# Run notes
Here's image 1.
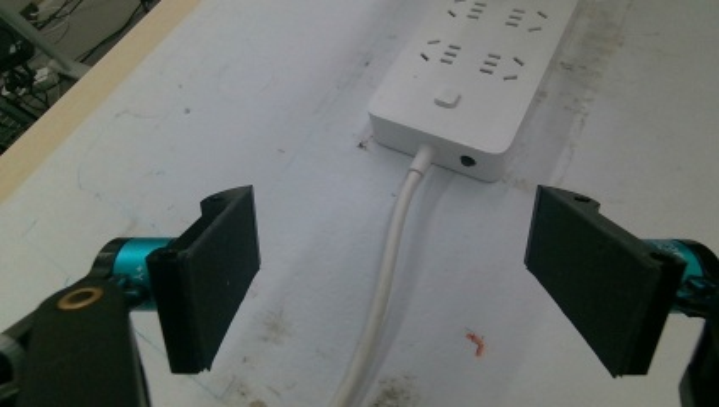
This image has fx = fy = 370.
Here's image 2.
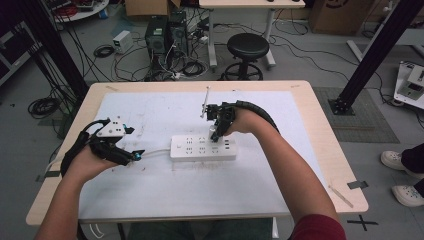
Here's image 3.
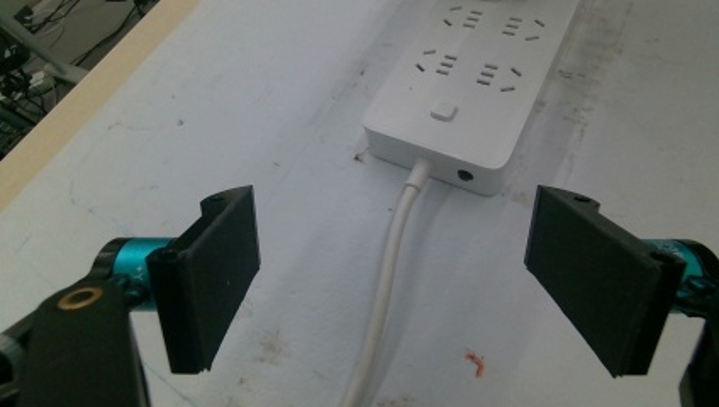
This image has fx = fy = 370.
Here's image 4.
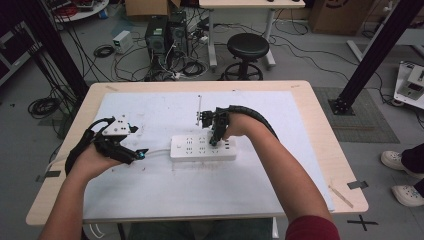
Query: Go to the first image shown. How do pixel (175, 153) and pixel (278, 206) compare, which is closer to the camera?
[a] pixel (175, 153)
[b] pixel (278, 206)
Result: [b]
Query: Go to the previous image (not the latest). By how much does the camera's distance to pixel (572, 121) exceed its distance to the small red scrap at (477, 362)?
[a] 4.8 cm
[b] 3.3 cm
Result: [a]
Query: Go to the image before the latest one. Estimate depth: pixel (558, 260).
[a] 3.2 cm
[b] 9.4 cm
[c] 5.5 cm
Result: [b]
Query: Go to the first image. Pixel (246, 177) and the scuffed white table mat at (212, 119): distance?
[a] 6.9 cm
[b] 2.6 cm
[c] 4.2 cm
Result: [a]
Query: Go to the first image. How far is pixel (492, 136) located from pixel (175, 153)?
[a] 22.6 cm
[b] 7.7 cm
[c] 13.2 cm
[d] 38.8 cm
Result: [a]
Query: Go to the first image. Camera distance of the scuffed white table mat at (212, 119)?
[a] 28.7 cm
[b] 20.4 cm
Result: [a]
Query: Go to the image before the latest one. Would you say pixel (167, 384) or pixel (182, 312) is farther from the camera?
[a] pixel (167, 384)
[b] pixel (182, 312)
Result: [a]
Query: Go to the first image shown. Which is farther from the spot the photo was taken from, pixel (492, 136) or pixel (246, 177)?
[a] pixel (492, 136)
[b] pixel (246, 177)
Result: [b]
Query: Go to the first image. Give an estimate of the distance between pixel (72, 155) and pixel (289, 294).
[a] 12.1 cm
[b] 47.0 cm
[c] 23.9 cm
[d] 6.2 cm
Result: [c]
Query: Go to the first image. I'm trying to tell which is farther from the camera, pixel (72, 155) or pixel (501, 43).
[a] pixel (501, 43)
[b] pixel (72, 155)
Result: [b]
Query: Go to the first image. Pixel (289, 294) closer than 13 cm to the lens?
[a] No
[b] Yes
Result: [a]
